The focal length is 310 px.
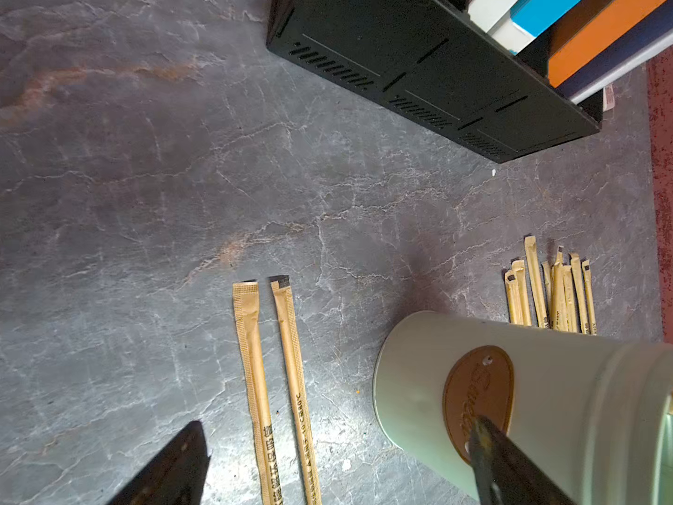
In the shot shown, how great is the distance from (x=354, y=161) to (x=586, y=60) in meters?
0.162

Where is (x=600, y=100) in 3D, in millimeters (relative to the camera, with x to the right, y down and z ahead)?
(214, -115, 255)

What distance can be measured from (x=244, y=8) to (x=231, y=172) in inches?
3.98

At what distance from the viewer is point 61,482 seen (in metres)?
0.147

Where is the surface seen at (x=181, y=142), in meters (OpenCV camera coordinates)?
(-0.088, -0.059, 0.180)

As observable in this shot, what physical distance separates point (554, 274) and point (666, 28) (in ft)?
0.808

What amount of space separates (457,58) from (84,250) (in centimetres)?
23.2

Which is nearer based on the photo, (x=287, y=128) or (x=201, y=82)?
(x=201, y=82)

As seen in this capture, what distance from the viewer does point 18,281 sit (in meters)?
0.143

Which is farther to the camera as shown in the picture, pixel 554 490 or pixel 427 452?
pixel 427 452

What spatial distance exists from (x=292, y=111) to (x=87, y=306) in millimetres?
159

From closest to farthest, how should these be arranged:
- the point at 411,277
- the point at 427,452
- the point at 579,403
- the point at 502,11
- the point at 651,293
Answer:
the point at 579,403
the point at 502,11
the point at 427,452
the point at 411,277
the point at 651,293

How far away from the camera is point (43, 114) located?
15.1 cm

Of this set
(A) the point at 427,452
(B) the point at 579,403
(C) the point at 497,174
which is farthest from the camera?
(C) the point at 497,174

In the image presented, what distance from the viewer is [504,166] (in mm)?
335

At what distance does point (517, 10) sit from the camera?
172 millimetres

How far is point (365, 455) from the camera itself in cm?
23.1

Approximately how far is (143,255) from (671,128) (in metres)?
0.858

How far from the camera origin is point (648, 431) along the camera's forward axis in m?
0.119

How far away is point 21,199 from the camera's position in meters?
0.146

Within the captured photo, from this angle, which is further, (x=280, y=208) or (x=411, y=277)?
(x=411, y=277)

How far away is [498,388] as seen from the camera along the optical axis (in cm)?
16.3

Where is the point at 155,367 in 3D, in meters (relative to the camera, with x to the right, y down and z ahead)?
(-0.097, 0.058, 0.168)
